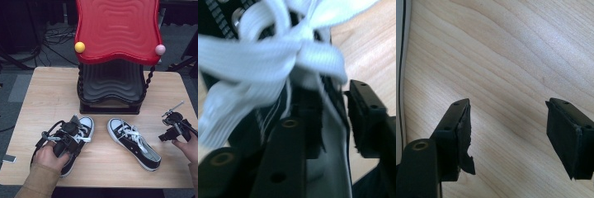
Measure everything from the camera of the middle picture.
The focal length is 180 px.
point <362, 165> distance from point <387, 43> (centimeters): 11.7
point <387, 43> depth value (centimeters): 14.7
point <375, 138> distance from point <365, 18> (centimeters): 10.6
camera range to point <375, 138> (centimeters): 7.8
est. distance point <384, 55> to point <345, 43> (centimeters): 3.9
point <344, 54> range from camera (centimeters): 14.3
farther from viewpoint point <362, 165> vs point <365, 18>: point <362, 165>
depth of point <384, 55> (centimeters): 14.9
